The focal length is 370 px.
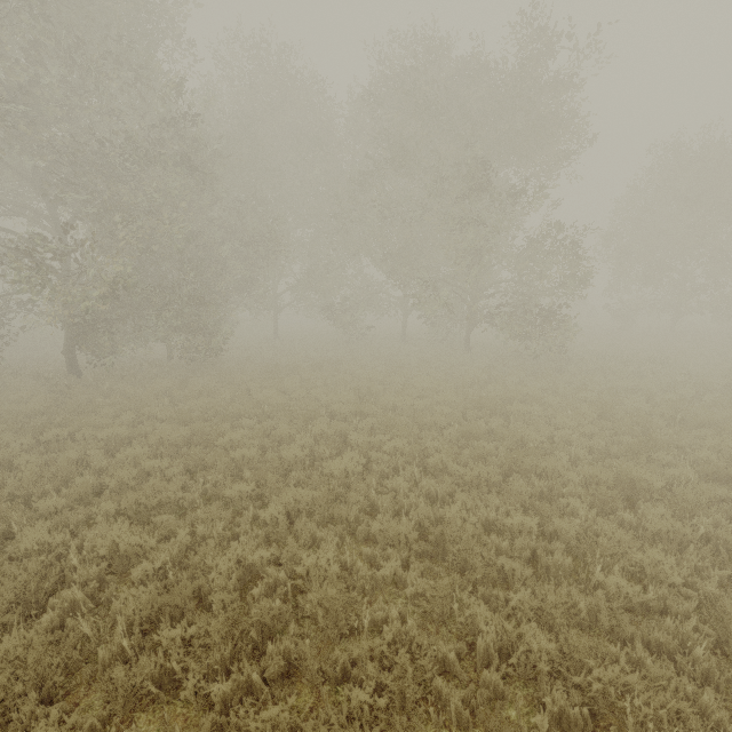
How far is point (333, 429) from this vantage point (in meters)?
9.66

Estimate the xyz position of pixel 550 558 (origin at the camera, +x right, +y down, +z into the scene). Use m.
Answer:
(2.57, 2.69, 5.10)

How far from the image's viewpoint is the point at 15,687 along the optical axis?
138 inches

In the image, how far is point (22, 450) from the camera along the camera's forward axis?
31.0ft

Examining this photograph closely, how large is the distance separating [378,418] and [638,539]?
21.6 feet

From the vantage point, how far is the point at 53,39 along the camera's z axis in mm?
11453

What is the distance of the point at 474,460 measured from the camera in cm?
830

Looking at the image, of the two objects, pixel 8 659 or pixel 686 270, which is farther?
pixel 686 270

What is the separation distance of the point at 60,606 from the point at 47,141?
46.7 feet

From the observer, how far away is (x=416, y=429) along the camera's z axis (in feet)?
33.7

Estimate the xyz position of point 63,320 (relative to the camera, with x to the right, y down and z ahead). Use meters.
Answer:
(-12.95, -1.93, 15.67)

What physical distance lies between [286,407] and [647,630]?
9.92 meters

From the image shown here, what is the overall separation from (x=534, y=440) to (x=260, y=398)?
897cm

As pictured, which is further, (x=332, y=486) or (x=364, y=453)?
(x=364, y=453)

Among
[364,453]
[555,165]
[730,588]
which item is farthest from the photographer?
[555,165]

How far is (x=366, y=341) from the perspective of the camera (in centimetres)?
2505

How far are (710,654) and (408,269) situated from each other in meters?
17.1

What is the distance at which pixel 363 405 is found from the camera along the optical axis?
11.1 meters

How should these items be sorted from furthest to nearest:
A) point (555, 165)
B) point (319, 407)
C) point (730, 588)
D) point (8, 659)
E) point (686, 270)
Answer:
1. point (686, 270)
2. point (555, 165)
3. point (319, 407)
4. point (730, 588)
5. point (8, 659)

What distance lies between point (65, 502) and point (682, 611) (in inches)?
391

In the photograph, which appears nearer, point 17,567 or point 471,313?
point 17,567

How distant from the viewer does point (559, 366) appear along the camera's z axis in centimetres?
1644

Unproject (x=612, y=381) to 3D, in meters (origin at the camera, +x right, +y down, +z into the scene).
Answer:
(9.49, 0.59, 14.09)
